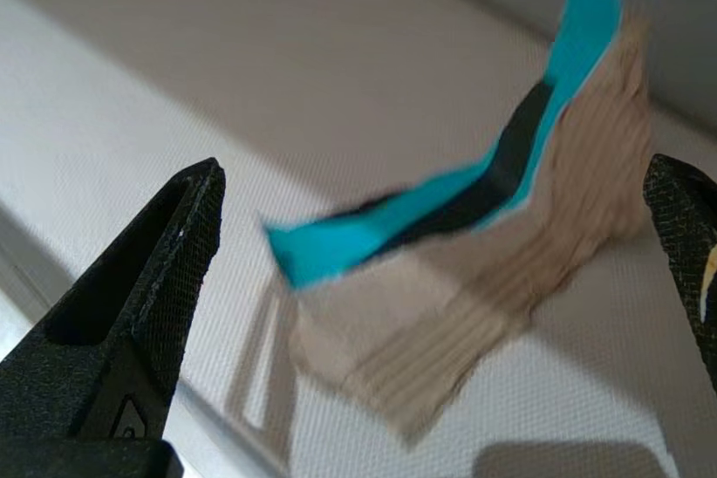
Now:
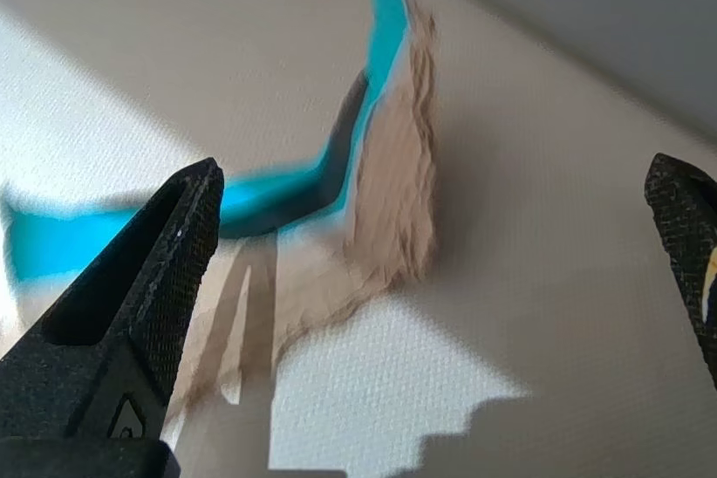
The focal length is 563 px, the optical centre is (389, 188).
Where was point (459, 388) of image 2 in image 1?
[605, 413]
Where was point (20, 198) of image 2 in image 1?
hidden
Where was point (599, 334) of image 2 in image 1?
out of view
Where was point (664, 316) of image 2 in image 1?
out of view
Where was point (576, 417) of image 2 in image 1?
out of view
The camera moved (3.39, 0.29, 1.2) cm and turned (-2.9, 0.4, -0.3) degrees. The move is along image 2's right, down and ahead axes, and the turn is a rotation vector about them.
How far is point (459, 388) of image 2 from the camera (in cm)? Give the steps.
In image 1: (605, 413)
Lens distortion: small
Without the rotation = (605, 413) rotated by (2.9, -0.4, 0.3) degrees = (595, 381)
Parallax in x = 595 - 459 = 136 px
Pixels from centre = 595 - 389 = 206 px
Depth = (focal length × move right - pixels from centre × move ahead) / parallax = (563 × 3.39 - 206 × 1.2) / 136 = (1908.57 - 247.2) / 136 = 1661.37 / 136 = 12.2 cm
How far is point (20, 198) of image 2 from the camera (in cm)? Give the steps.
In image 1: hidden, so can't triangulate
Estimated depth ≈ 14.9 cm
